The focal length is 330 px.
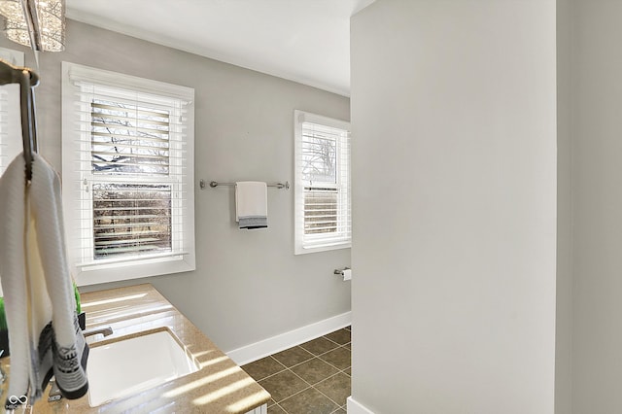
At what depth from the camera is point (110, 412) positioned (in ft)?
3.08

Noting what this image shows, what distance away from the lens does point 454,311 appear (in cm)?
155

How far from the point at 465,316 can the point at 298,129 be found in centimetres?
216

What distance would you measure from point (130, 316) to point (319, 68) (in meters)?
2.34

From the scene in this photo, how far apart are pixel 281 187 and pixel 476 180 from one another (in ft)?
5.86

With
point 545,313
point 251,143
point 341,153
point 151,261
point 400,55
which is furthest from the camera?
point 341,153

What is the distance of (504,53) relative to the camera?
4.41 ft

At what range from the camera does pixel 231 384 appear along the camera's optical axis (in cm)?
107

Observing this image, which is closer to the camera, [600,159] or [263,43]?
[600,159]

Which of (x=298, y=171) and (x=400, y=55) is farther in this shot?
(x=298, y=171)

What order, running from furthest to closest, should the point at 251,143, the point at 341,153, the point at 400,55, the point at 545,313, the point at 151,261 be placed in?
the point at 341,153 → the point at 251,143 → the point at 151,261 → the point at 400,55 → the point at 545,313

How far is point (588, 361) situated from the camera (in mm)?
1308

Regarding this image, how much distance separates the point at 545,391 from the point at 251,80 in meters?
2.73

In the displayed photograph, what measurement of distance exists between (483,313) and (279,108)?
2282 mm

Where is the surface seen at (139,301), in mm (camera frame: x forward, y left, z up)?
(1928, 1009, -557)

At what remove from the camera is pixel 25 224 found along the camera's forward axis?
0.41 meters

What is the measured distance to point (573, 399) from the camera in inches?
52.9

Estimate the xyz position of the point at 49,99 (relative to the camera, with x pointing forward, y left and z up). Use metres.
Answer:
(1.92, 1.54, 0.63)

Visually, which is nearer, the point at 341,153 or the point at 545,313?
the point at 545,313

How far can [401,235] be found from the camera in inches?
69.9

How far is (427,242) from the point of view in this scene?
65.1 inches

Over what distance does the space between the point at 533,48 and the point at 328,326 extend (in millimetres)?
2879

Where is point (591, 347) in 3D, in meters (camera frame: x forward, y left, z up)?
(1.30, -1.11, -0.56)
